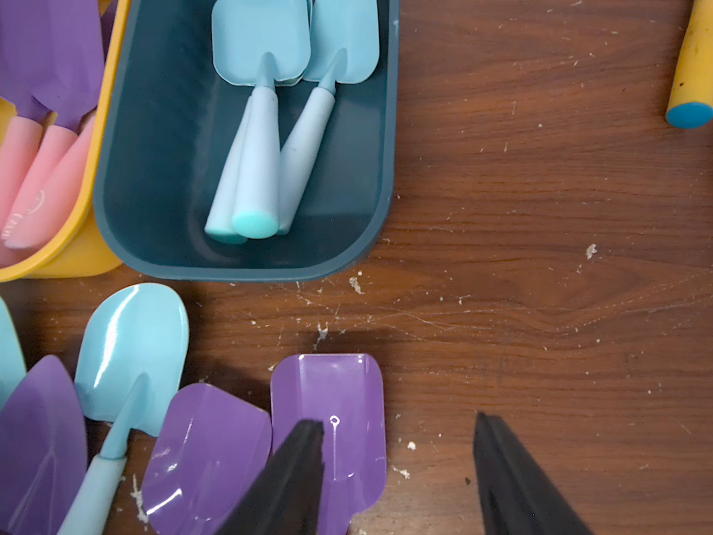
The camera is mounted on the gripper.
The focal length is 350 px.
Query: Is the purple blade at 324,386 on the gripper's line, within 4.3 centimeters? Answer yes or no.
Result: no
Query: How far does the arm still need to advance before the fingertips are even with the teal bin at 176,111?
Result: 19.2 centimeters
Query: how much distance between gripper fingers and the yellow handle
Result: 30.2 centimeters
Query: What's the left-right separation from the fingertips to the teal bin?
Result: left 15.2 centimeters
